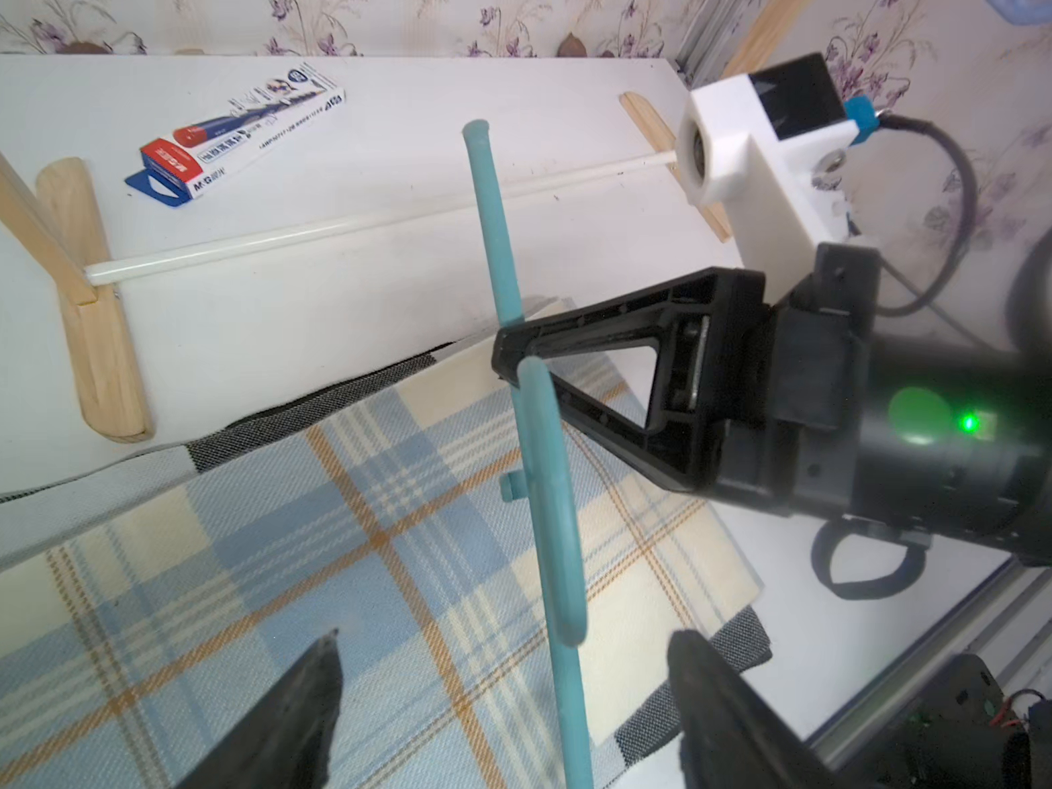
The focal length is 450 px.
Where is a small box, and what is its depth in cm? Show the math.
Location: (190, 163)
Edge pixels: (138, 189), (335, 83)
Apparent size = √((335 - 138)² + (189 - 83)²) = 224 px
Actual size ≈ 19.8 cm
Distance = focal length · actual size / apparent size = 450 · 19.8 / 224 = 39.8 cm
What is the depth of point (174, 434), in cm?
29.8
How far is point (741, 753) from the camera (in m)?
0.069
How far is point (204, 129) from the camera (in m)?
0.380
